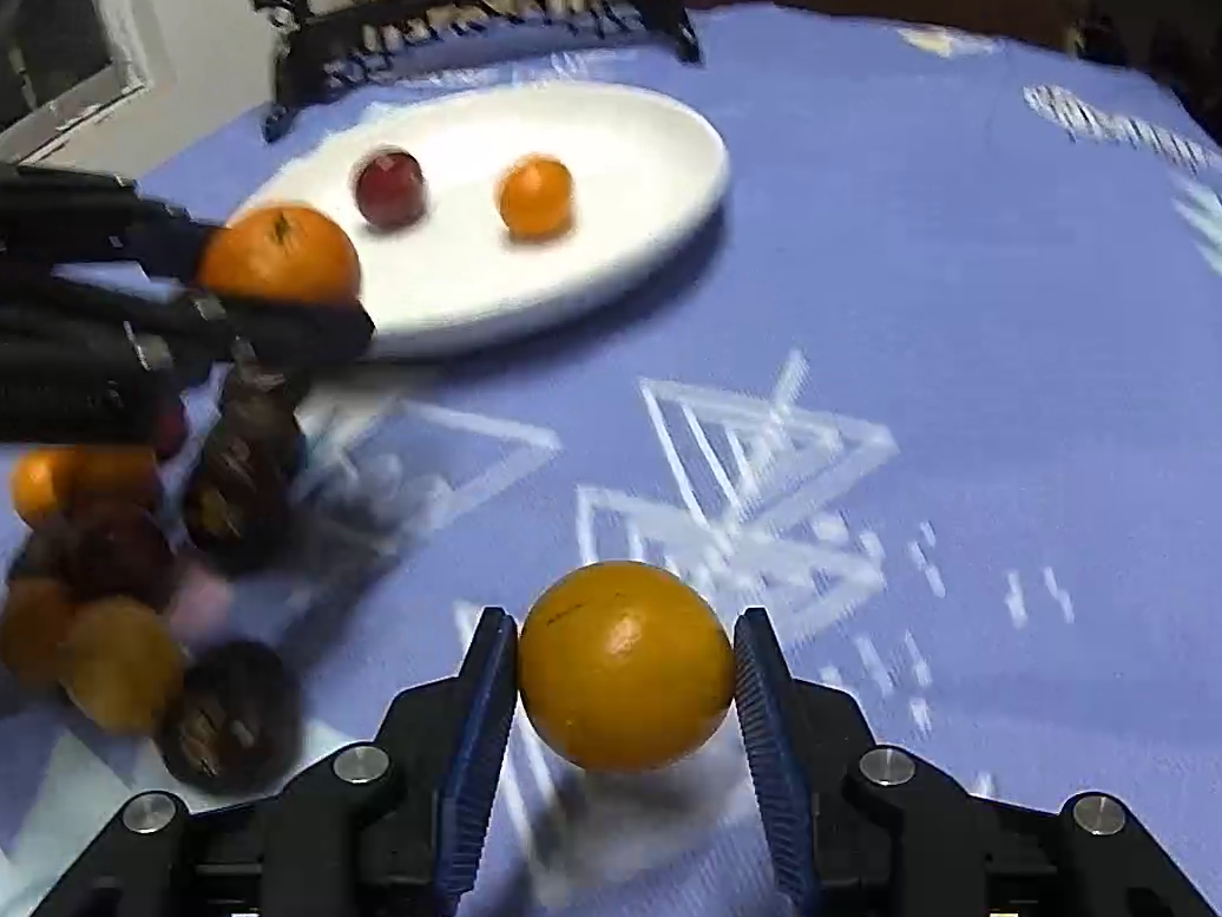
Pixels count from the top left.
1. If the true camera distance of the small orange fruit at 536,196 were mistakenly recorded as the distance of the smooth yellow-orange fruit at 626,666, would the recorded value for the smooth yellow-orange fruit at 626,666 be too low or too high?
too high
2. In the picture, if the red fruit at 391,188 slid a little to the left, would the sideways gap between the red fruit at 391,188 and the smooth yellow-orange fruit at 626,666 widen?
yes
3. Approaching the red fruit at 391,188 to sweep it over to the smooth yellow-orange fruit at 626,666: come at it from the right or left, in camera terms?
left
